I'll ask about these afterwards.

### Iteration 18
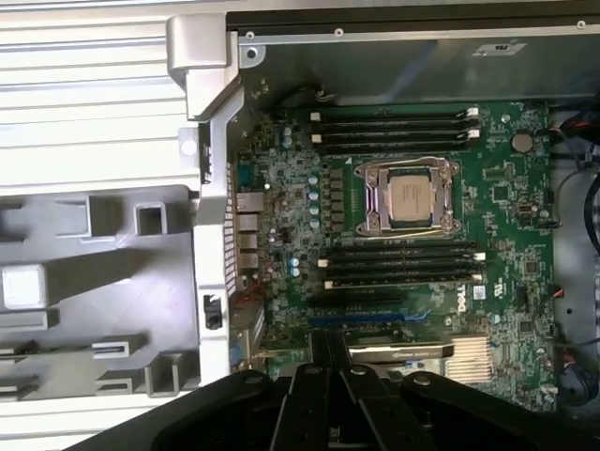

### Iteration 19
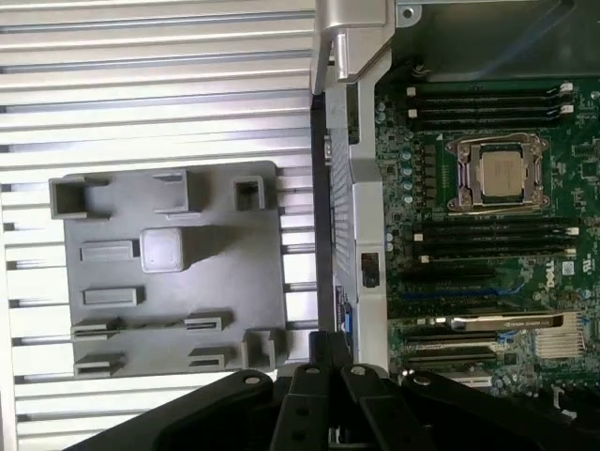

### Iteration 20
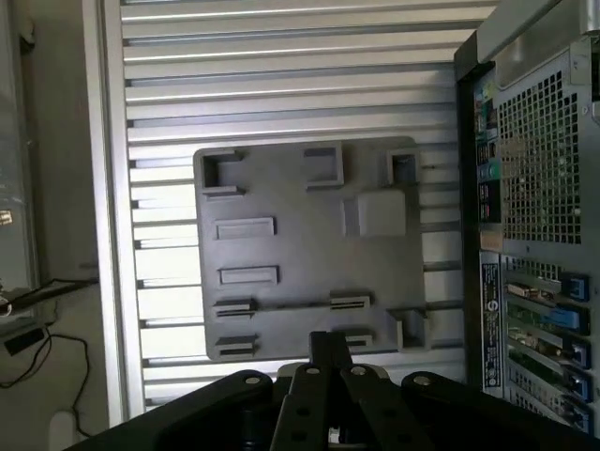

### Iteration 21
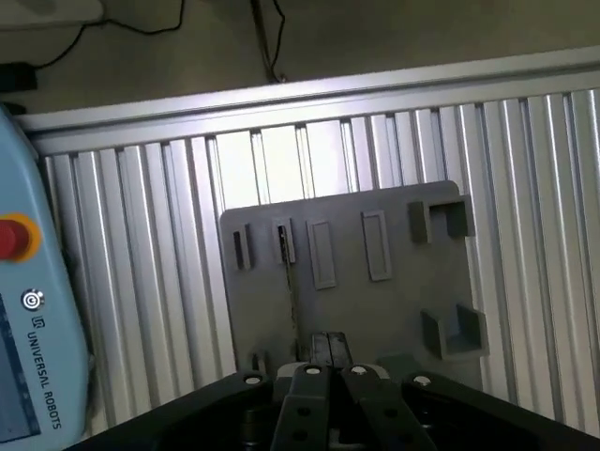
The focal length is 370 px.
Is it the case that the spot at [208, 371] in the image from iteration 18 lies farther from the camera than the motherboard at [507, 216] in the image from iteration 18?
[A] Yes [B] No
B
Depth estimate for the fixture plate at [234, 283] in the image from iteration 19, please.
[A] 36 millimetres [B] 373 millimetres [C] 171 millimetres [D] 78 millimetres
B
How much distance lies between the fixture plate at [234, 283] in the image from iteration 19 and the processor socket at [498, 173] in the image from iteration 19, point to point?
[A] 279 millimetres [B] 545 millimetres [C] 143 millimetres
A
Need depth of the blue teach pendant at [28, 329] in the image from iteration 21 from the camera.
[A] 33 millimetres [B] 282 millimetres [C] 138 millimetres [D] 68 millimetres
B
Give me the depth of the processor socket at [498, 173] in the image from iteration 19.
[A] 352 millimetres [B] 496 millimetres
A
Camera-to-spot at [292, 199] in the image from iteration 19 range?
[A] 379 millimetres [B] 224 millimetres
A
